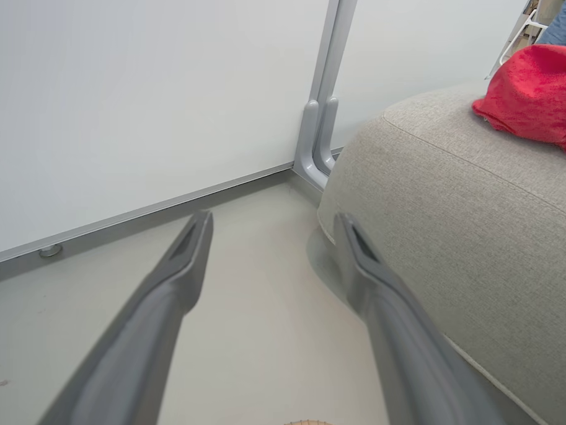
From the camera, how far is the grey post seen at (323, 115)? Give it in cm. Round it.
That's 73 cm.

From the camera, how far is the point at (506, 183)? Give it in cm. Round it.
That's 34 cm.

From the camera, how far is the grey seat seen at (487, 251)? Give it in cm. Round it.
That's 34 cm.

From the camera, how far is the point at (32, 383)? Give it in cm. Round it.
That's 38 cm.

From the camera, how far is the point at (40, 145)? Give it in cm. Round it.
That's 38 cm.

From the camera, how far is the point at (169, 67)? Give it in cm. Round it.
That's 43 cm.

